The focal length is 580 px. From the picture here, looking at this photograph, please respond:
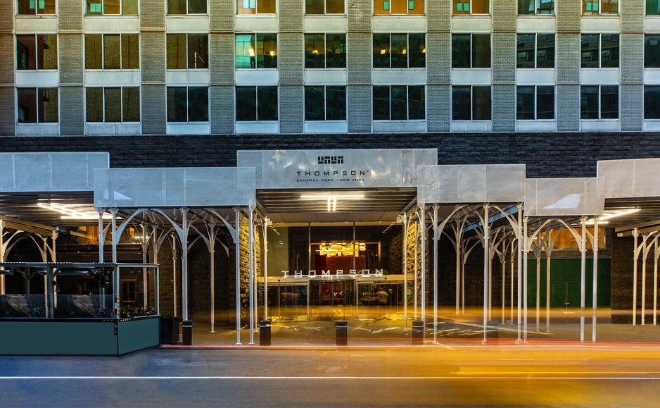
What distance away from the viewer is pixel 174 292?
28.4 m

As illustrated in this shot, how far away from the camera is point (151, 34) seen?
28250 millimetres

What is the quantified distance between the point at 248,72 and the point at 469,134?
36.8 feet

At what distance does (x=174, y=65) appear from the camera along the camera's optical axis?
28.3 meters

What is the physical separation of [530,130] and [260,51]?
45.4 feet

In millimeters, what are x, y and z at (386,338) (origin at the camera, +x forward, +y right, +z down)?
(21844, 2143, 5085)

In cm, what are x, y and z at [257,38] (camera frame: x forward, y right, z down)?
(2847, -359, -815)

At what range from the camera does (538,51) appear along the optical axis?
2862 cm

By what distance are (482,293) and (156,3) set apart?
2442 centimetres

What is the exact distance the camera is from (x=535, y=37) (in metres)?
28.6

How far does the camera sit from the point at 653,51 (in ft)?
93.4

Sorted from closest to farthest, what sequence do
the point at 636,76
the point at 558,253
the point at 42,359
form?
1. the point at 42,359
2. the point at 636,76
3. the point at 558,253

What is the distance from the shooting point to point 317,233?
33312mm

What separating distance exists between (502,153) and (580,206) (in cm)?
766

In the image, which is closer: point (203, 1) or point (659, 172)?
point (659, 172)

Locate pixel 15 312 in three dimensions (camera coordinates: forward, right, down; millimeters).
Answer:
(17891, -9737, 3358)

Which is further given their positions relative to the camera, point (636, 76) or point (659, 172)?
point (636, 76)

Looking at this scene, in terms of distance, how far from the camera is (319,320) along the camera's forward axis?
30859 mm

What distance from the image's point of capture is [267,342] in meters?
20.2

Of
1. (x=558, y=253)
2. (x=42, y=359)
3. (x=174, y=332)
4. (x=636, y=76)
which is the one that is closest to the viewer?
(x=42, y=359)

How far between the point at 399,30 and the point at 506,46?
212 inches

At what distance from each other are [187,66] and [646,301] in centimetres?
2772
